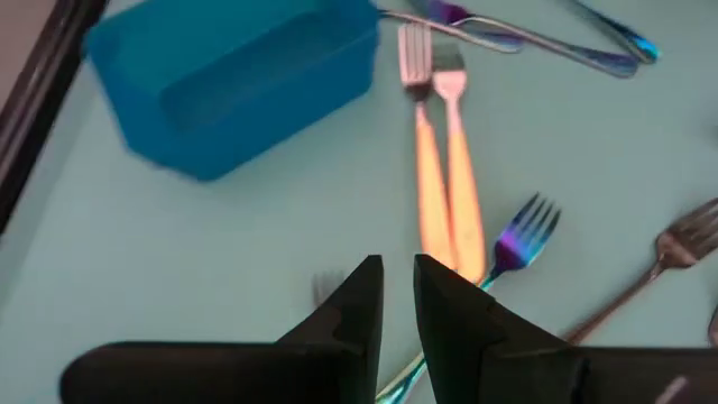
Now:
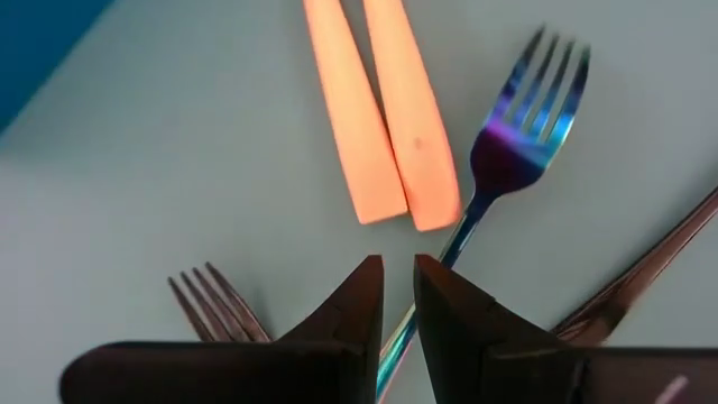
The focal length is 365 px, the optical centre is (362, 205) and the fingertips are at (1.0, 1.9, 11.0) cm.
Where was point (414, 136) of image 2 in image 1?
[465, 232]
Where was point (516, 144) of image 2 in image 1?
[518, 247]
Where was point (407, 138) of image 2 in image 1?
[462, 232]
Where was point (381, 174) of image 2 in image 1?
[444, 248]
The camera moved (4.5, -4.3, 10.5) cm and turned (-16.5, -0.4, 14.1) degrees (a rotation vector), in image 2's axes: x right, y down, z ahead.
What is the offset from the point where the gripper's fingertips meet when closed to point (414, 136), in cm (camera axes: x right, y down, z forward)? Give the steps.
Same point in image 1: (465, 232)
Lens distortion: small
Corrected for the turn = (465, 232) rotated by (16.5, 0.4, -14.1) degrees = (461, 99)
Shift in x = 461 - 414 = 47 px
Pixels from centre = 461 - 362 = 99 px
Depth = (focal length * move right - pixels from centre * move ahead) / shift = (365 * 4.5 - 99 * 10.5) / 47 = (1642.5 - 1039.5) / 47 = 603 / 47 = 12.8 cm
Right of the camera = (x - centre x) * depth / focal length = (414 - 362) * 12.8 / 365 = 1.8 cm
Down from the camera = (y - centre y) * depth / focal length = (136 - 205) * 12.8 / 365 = -2.4 cm
From the fingertips = (right, down, depth) - fingertips = (1.8, -2.4, 12.8) - (1.0, 1.9, 11.0) = (0.8, -4.3, 1.8) cm
Would the fingertips close on that exact spot? no
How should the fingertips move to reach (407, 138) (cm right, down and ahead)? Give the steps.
Same point in image 1: (462, 232)
Lens distortion: small
Corrected for the turn = (462, 232) rotated by (16.5, 0.4, -14.1) degrees = (458, 100)
Shift in x = 458 - 407 = 51 px
Pixels from centre = 458 - 362 = 96 px
Depth = (focal length * move right - pixels from centre * move ahead) / shift = (365 * 4.5 - 96 * 10.5) / 51 = (1642.5 - 1008) / 51 = 634.5 / 51 = 12.4 cm
Right of the camera = (x - centre x) * depth / focal length = (407 - 362) * 12.4 / 365 = 1.5 cm
Down from the camera = (y - centre y) * depth / focal length = (138 - 205) * 12.4 / 365 = -2.3 cm
From the fingertips = (right, down, depth) - fingertips = (1.5, -2.3, 12.4) - (1.0, 1.9, 11.0) = (0.5, -4.2, 1.4) cm
Would the fingertips close on that exact spot? no
